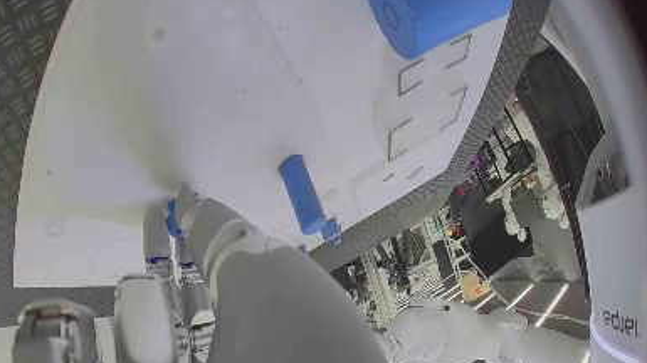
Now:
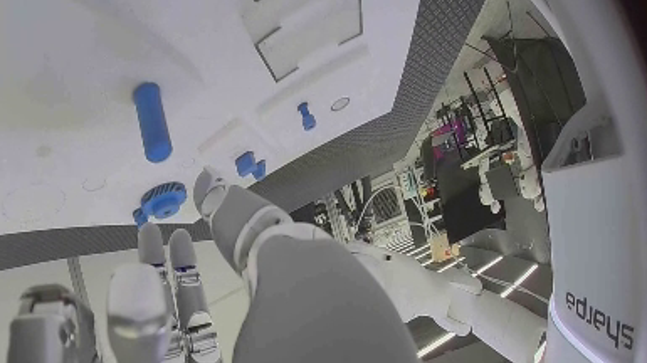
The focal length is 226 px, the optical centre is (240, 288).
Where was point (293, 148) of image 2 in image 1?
[365, 211]
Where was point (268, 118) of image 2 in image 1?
[358, 188]
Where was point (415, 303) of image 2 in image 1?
[472, 348]
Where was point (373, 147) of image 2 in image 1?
[423, 202]
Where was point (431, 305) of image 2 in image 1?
[485, 348]
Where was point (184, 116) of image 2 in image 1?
hidden
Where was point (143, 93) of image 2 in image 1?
[290, 164]
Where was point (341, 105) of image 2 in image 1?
[416, 172]
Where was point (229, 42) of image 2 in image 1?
[361, 123]
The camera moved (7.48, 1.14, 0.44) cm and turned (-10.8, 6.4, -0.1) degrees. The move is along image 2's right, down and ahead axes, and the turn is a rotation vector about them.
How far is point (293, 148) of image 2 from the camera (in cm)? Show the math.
Same point in image 1: (365, 211)
Lens distortion: too large to triangulate
Depth ≈ 28.4 cm
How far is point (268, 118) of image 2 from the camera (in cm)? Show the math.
Same point in image 1: (358, 188)
Lens distortion: too large to triangulate
Depth ≈ 20.1 cm
